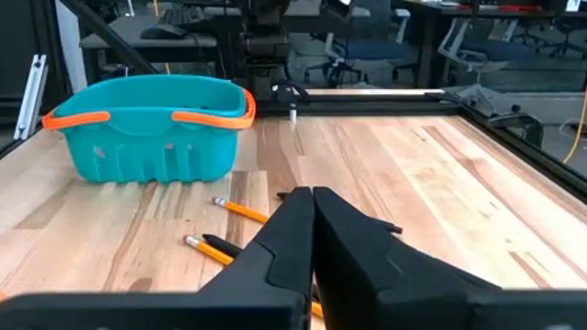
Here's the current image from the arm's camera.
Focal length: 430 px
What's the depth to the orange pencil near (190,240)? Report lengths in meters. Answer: 0.406 m
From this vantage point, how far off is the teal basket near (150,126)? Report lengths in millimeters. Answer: 460 mm
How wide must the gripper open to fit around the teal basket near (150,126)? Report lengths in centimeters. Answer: 21.3 cm
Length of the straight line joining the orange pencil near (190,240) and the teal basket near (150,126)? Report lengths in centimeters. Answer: 13.4 cm
